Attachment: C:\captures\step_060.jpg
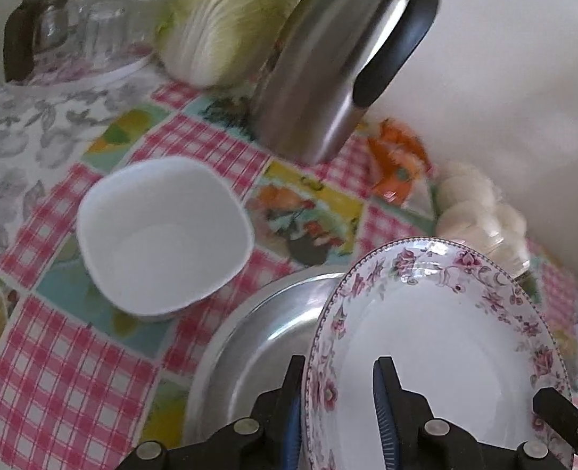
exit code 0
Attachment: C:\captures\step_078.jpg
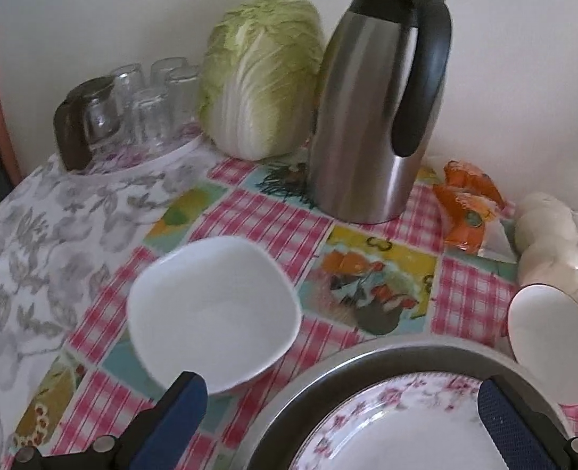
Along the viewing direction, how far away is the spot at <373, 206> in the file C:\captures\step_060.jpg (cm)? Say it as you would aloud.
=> Thirty-seven centimetres.
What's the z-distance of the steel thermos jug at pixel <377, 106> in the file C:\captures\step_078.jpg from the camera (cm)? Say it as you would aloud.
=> Twenty-seven centimetres.
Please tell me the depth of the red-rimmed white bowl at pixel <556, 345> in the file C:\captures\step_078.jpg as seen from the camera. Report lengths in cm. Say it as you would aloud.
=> Twenty-one centimetres.
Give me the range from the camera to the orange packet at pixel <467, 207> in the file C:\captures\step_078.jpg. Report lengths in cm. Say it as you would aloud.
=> Thirty-one centimetres.
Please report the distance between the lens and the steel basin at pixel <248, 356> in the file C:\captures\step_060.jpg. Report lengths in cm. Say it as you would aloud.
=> Twenty centimetres.
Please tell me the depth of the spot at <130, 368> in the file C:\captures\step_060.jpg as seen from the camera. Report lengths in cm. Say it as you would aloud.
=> Twenty centimetres.
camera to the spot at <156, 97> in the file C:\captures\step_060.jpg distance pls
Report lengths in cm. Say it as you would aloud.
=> Thirty-five centimetres.
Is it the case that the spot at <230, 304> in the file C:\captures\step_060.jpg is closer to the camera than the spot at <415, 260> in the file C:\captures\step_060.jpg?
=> Nope.
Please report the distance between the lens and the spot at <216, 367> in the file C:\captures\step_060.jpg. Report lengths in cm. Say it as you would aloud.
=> Sixteen centimetres.
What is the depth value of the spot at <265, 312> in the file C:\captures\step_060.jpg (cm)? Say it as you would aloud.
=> Twenty centimetres.
